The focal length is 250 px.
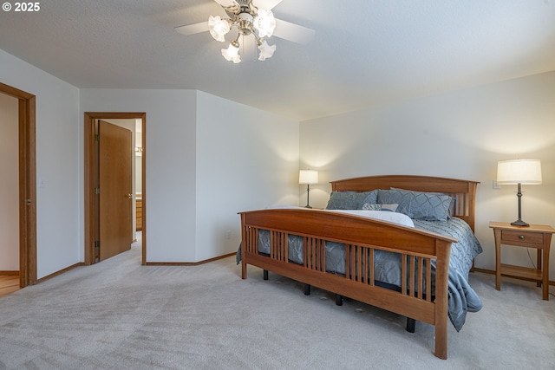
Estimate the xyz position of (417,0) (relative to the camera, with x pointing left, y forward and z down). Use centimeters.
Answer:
(-92, 165, -121)

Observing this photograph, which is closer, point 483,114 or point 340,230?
point 340,230

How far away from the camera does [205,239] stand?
3.48 metres

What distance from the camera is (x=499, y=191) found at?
298 centimetres

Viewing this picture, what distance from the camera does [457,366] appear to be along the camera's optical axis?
4.88 feet

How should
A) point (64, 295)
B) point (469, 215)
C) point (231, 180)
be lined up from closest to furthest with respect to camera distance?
point (64, 295), point (469, 215), point (231, 180)

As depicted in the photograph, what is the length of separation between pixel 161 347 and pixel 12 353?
912mm

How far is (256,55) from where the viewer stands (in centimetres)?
231

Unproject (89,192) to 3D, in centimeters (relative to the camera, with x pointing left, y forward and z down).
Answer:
(249, 334, 10)

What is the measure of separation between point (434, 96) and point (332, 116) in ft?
5.17

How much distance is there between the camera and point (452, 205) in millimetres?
3213

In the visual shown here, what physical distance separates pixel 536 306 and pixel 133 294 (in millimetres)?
3690

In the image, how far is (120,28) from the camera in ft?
6.48

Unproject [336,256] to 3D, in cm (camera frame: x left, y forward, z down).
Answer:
(-50, 211, 60)

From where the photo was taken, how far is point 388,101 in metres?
3.77

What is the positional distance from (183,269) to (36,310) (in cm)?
135

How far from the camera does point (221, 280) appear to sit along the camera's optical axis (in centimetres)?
283

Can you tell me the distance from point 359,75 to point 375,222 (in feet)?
5.97

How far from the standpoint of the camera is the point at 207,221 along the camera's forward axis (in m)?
3.51

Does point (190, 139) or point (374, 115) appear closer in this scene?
point (190, 139)

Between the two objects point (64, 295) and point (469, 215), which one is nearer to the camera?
point (64, 295)

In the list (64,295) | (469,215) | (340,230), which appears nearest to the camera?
(340,230)

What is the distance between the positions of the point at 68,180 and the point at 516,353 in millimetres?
4553
